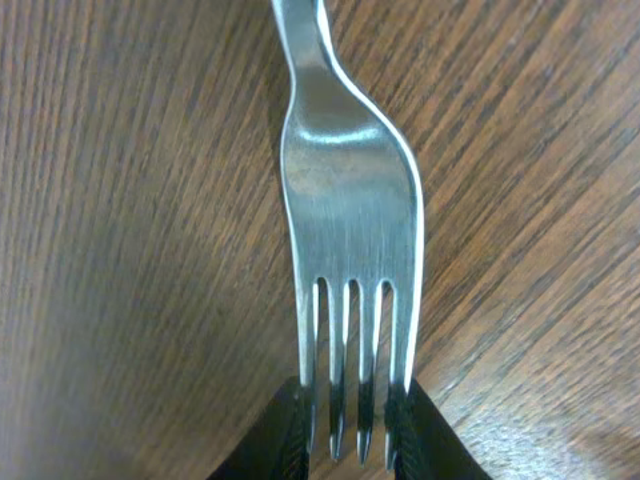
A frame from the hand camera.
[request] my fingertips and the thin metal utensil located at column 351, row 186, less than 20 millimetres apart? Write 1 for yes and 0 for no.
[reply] 0
